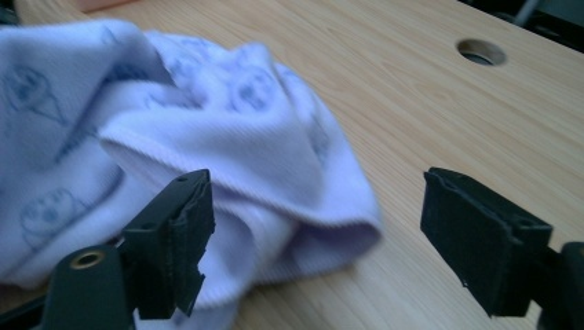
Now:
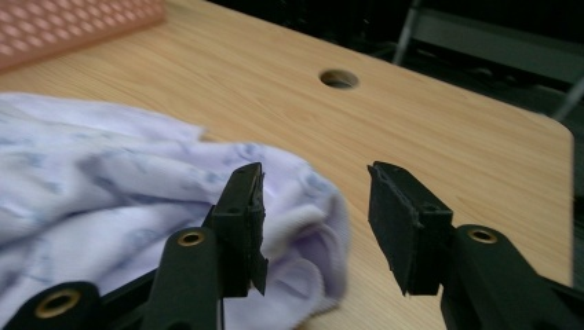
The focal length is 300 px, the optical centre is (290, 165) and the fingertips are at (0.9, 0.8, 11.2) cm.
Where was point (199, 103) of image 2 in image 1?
[317, 60]
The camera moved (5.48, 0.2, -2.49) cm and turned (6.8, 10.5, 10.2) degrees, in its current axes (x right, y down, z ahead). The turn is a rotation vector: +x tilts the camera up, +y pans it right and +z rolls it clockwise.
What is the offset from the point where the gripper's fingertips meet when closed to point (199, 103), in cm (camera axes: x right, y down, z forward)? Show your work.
Match in image 1: (317, 60)
Lens distortion: small
With the camera's turn undone = (317, 60) rotated by (-6.8, -10.5, -10.2) degrees = (247, 100)
Shift in x = 247 - 199 = 48 px
Pixels from centre = 247 - 290 = -43 px
Depth = (focal length * move right - pixels from centre * move ahead) / shift = (300 * 5.48 - (-43) * (-2.49)) / 48 = (1644 - 107.07) / 48 = 1536.93 / 48 = 32.0 cm
Right of the camera = (x - centre x) * depth / focal length = (199 - 290) * 32.0 / 300 = -9.7 cm
Down from the camera = (y - centre y) * depth / focal length = (103 - 165) * 32.0 / 300 = -6.6 cm
From the fingertips = (right, down, depth) - fingertips = (-9.7, -6.6, 32.0) - (0.9, 0.8, 11.2) = (-10.6, -7.4, 20.8) cm
Between the fingers? no
